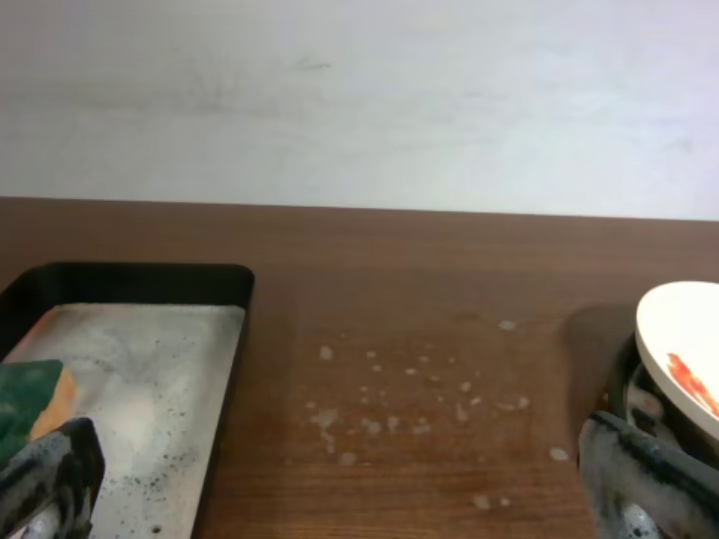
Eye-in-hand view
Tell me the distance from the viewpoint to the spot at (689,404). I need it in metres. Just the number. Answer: 0.299
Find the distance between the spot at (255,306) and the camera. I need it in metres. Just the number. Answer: 0.423
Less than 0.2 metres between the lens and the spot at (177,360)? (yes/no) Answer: No
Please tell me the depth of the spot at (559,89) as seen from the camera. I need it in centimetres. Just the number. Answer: 56.0
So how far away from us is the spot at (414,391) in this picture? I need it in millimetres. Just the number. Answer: 344
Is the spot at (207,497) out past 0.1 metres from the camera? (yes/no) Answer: Yes
